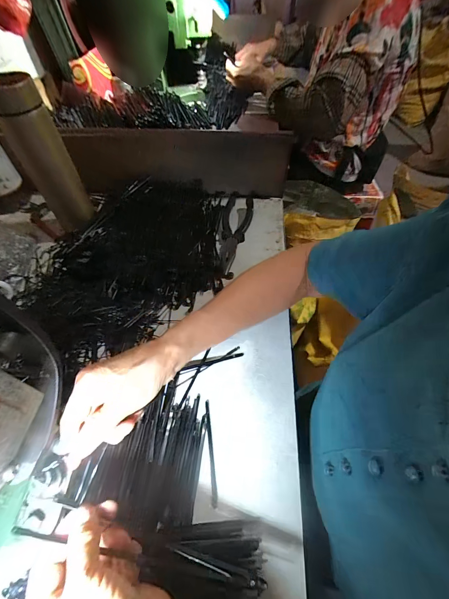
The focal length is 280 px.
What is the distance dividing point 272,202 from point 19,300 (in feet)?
1.488

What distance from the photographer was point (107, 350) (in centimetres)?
36.9

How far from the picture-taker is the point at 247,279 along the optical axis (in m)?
0.329

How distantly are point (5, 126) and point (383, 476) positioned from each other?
0.539 meters

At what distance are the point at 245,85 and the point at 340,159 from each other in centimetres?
33.9

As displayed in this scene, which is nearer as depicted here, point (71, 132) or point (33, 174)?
point (33, 174)

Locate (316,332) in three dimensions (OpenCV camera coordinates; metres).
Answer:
(0.285, 0.102, 0.868)

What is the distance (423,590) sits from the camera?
164 millimetres

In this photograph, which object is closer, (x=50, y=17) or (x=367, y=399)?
(x=367, y=399)

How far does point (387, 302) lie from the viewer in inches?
9.97

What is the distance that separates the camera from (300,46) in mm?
969

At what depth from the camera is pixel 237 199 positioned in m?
0.543

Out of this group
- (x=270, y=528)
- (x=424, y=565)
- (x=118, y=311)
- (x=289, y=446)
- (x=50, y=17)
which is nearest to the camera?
(x=424, y=565)

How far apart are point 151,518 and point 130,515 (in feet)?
0.061

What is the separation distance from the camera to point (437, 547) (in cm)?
16.3

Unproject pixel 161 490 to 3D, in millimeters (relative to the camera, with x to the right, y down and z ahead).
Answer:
(-61, 185, 275)

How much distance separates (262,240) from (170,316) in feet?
0.673

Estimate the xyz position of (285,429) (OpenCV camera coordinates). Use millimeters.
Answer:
(67, 141, 306)

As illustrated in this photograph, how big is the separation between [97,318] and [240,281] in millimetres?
204

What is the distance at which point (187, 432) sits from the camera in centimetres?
30.8

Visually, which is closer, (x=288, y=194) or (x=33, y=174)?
(x=33, y=174)

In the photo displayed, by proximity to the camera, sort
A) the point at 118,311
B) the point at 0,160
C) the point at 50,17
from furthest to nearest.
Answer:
the point at 50,17 > the point at 0,160 > the point at 118,311

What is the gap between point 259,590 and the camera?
233mm
